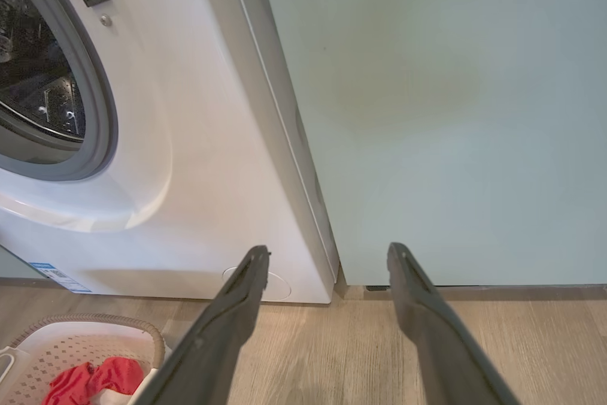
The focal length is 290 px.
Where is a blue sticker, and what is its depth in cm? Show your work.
Position in the image: (60, 278)
Edges: (33, 261), (88, 294)
Span in the image = sqrt((88 - 33)**2 + (294 - 261)**2) = 64 px
Physical span ~ 12.4 cm
Depth = focal length * physical span / span in the image = 290 * 12.4 / 64 = 56.2 cm
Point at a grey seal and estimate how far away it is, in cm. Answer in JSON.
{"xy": [103, 121], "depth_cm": 29.5}
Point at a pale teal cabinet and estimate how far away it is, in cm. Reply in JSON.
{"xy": [482, 139], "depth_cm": 24.3}
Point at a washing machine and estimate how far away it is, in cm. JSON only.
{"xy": [181, 169], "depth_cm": 30.5}
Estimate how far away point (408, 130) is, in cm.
24.5
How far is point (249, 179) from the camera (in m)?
0.301
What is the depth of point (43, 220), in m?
0.427
